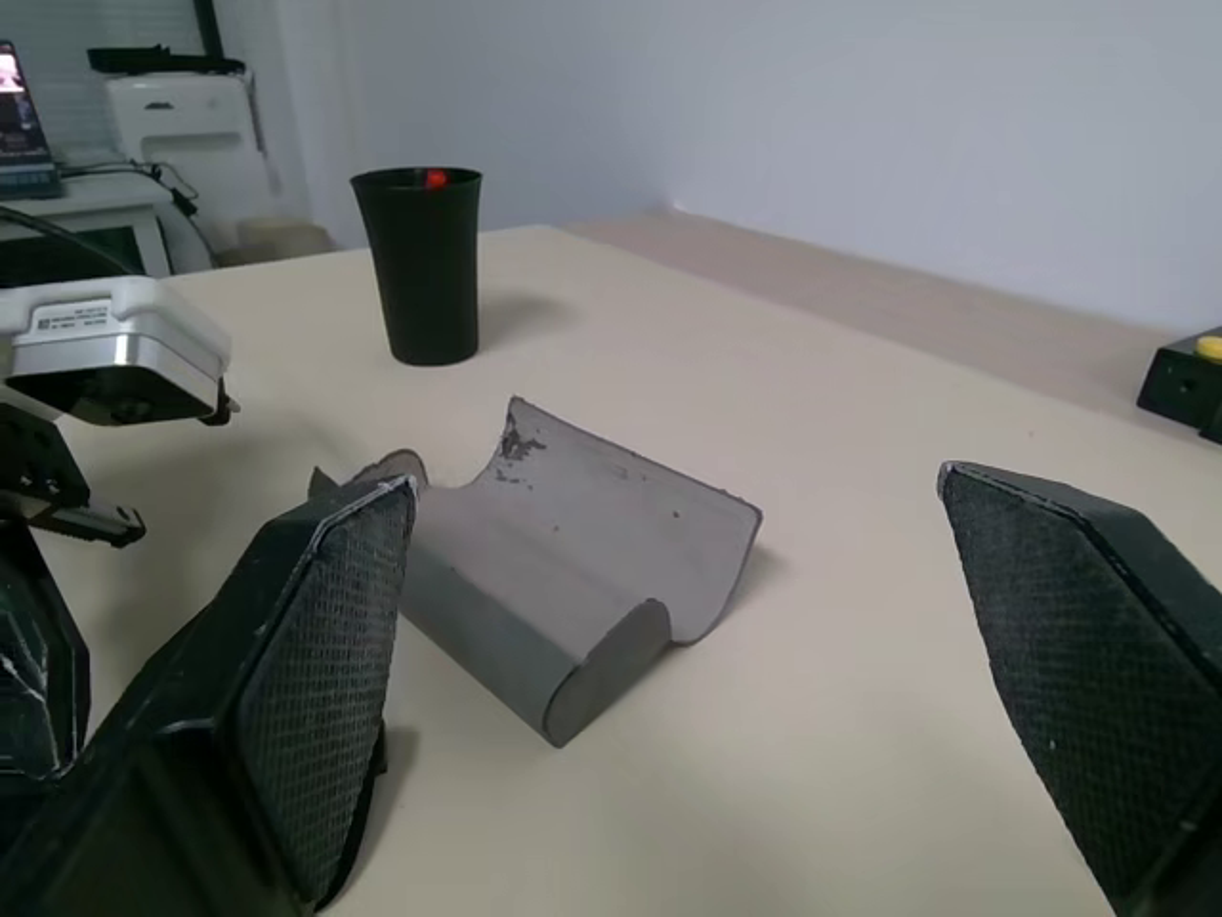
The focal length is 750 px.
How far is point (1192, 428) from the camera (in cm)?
41.4
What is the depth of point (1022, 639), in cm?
8.2
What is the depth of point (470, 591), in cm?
25.3
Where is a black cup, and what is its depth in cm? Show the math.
Pixel: (422, 329)
Endpoints: (375, 267), (476, 267)
Size in pixels = 476 - 375 = 101 px
True size ≈ 6.7 cm
Depth = focal length × true size / size in pixels = 750 × 6.7 / 101 = 49.8 cm
